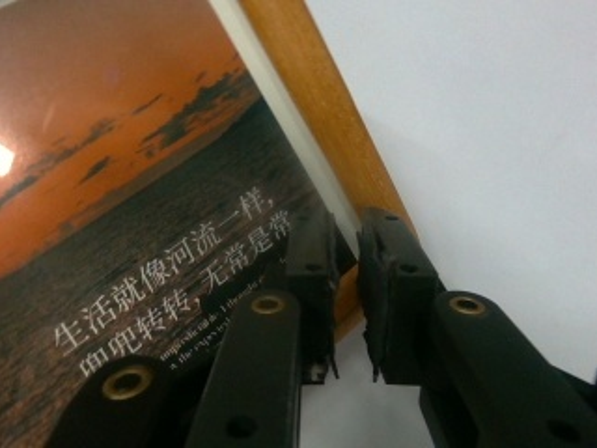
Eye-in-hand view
pixel column 221, row 157 further than 7.8 cm from cam
Answer yes or no. Yes.
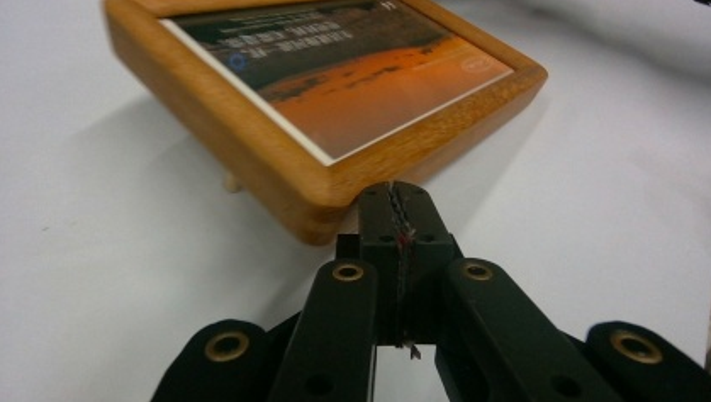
pixel column 664, row 36 further than 20 cm from cam
Answer yes or no. Yes.
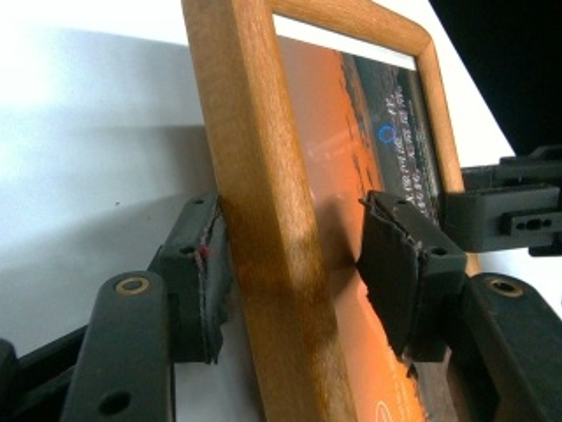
pixel column 420, row 232 further than 5 cm from cam
Answer yes or no. Yes.
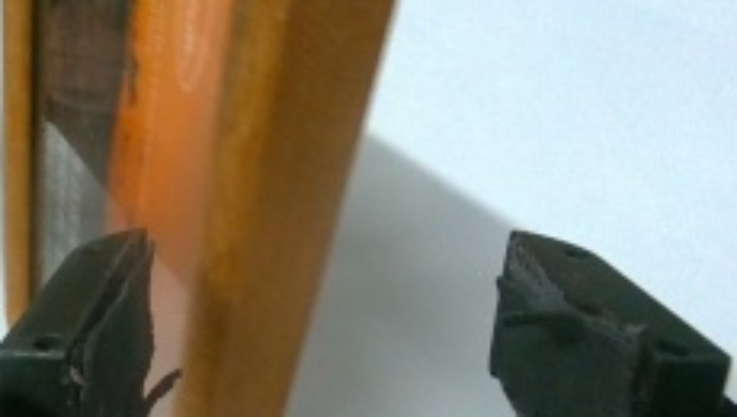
pixel column 568, row 360 further than 14 cm from cam
Answer yes or no. No.
